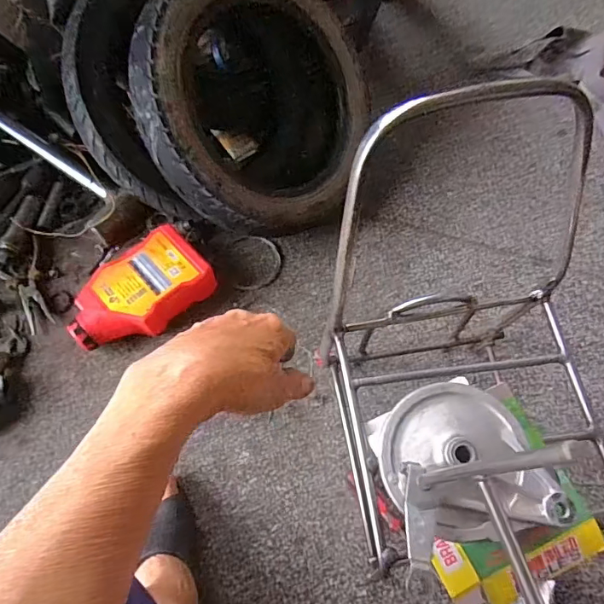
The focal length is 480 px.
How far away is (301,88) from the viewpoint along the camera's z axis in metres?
0.822

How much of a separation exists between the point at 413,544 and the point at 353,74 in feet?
2.362

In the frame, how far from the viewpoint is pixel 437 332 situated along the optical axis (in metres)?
0.735

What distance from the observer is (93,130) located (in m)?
0.687

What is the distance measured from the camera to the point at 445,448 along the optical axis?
39.6 cm

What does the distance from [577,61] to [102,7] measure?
904 millimetres

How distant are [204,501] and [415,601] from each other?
297 millimetres

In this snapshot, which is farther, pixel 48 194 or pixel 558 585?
pixel 48 194

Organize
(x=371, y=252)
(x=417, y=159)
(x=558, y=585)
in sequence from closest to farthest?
(x=558, y=585) → (x=371, y=252) → (x=417, y=159)

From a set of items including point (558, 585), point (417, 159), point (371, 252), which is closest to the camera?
point (558, 585)

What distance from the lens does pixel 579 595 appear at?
582 mm

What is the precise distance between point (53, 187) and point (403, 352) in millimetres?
680

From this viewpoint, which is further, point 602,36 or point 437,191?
point 602,36

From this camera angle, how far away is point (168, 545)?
1.857 ft

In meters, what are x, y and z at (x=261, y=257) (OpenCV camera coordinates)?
(-0.067, -0.073, 0.816)

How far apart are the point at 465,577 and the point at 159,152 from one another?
0.603 meters

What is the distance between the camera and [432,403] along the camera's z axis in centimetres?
43.2

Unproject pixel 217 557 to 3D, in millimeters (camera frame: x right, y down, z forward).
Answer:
(-107, 328, 605)

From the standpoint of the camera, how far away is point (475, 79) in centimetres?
104.3

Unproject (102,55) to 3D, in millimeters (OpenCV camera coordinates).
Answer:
(-270, -332, 684)

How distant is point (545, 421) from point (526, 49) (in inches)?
30.91

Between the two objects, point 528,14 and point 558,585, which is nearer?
point 558,585

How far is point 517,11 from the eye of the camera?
1131 mm
